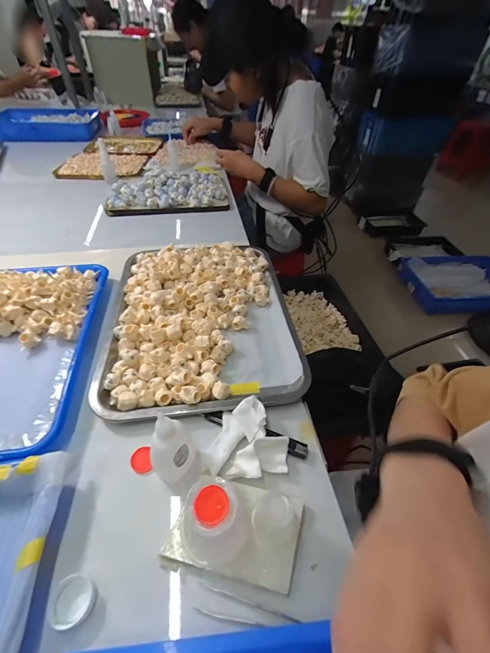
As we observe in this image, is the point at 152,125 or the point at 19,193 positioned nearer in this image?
the point at 19,193

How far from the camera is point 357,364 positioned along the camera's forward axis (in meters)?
0.59

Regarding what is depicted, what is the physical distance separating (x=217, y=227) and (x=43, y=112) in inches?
40.26

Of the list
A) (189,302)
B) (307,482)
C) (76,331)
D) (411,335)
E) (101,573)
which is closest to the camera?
(101,573)

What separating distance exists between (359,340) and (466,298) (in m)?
1.32

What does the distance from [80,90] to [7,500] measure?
1.85 m

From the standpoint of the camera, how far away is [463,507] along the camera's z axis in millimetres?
172

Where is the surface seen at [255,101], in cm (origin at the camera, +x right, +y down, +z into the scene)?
(3.0, -64.1, 84.1)

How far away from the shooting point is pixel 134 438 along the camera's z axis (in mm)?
320

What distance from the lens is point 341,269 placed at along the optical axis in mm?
1906

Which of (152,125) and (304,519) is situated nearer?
(304,519)

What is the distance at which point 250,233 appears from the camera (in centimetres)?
107.0

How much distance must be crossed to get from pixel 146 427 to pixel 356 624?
0.25 metres

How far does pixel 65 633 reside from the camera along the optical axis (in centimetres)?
21.2

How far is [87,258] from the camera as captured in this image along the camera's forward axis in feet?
2.00

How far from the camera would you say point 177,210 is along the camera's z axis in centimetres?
71.4

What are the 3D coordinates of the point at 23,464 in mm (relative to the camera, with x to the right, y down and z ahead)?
(-202, 126, 269)

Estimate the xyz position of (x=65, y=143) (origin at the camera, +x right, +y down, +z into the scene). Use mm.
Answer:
(-653, -668, 1075)

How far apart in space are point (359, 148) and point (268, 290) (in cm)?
197.3

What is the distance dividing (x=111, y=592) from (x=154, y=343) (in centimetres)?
24.6

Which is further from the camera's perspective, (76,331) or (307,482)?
(76,331)

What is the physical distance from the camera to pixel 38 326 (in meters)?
0.41

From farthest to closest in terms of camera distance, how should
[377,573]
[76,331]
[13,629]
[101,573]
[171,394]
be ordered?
[76,331] > [171,394] > [101,573] > [13,629] > [377,573]
